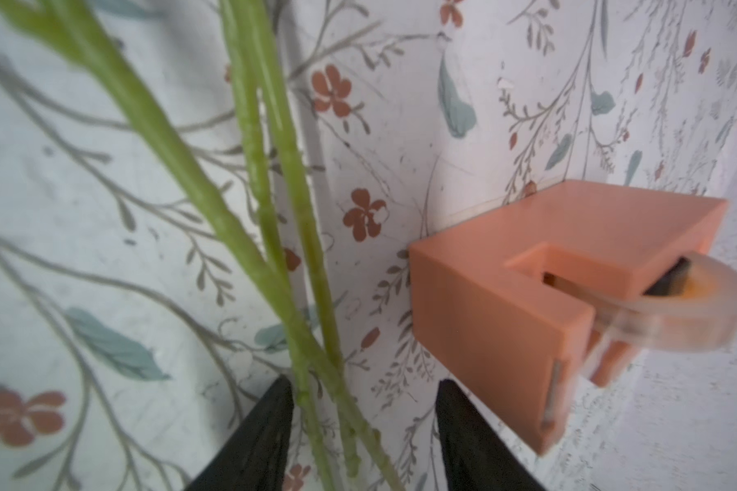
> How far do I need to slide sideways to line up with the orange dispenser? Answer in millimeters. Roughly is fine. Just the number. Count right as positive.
+71
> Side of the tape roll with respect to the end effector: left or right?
right
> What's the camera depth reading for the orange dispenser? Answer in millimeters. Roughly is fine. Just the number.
96
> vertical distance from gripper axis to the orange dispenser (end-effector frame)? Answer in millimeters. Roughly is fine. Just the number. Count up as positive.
+46
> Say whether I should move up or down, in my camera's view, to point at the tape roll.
up
